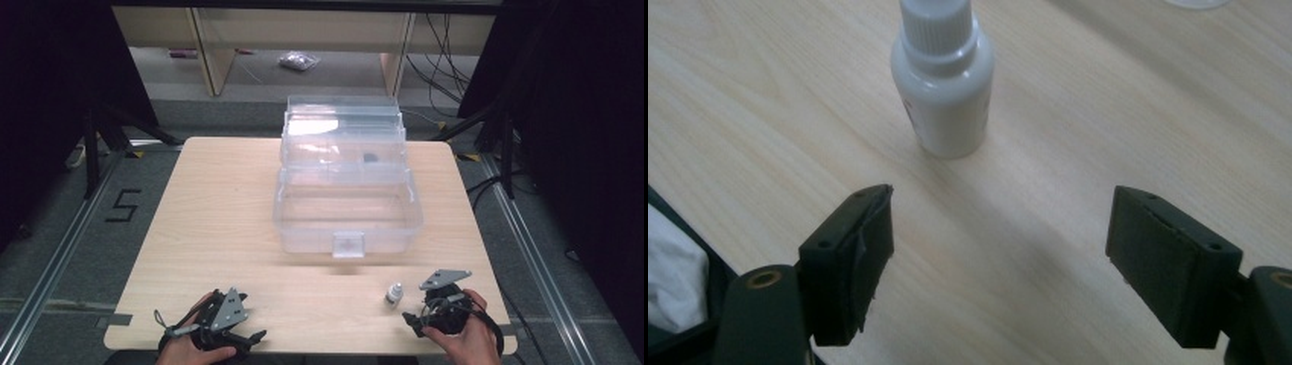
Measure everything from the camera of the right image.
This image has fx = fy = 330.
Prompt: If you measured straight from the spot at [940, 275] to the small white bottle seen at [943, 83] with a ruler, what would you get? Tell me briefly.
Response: Roughly 3 inches in a straight line.

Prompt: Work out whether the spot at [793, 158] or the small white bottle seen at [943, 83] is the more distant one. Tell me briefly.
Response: The spot at [793, 158], I'd say.

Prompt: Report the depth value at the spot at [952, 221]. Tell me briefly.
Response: 5 inches, roughly.

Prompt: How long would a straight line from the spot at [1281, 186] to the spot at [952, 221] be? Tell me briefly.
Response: Estimated: 5 inches.

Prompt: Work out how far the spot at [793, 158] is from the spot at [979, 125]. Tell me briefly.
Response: Somewhere around 3 inches.

